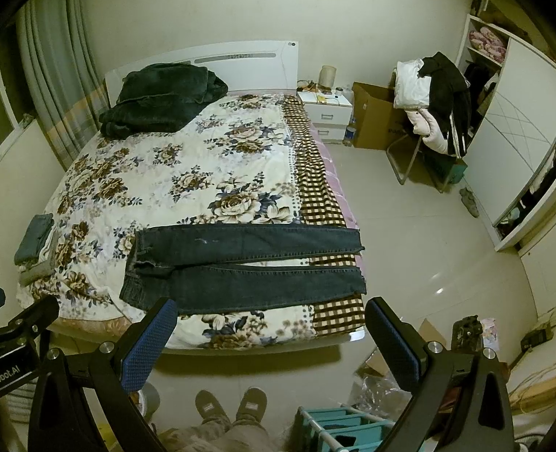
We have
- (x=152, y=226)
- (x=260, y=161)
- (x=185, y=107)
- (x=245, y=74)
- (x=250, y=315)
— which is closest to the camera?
(x=250, y=315)

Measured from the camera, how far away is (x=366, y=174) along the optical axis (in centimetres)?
176.9

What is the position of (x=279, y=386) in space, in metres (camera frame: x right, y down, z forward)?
(0.013, 0.756, 0.854)

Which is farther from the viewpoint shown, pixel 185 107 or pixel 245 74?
pixel 245 74

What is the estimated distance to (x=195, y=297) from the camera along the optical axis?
66.0 cm

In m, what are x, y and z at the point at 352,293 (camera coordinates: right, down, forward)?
(0.252, 0.224, 0.698)

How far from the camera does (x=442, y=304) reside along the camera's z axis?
3.637ft

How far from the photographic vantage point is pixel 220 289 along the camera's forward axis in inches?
26.87

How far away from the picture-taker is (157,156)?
3.460 ft

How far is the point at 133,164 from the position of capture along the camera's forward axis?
101.4cm

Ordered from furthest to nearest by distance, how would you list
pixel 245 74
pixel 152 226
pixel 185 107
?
pixel 245 74 → pixel 185 107 → pixel 152 226

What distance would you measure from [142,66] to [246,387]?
242.3 centimetres

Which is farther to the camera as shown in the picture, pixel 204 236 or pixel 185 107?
pixel 185 107

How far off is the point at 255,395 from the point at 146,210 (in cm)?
96.9

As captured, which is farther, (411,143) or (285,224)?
(411,143)

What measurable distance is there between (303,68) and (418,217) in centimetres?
160.0

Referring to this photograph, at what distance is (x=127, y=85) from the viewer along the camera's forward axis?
3.651ft

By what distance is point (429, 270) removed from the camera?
1.26 meters

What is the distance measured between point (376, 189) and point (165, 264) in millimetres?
1607

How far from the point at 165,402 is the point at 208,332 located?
2.108 feet

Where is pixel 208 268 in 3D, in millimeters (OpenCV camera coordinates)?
(-230, 142, 710)

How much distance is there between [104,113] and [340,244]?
170.7 centimetres

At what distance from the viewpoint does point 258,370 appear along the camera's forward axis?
897mm
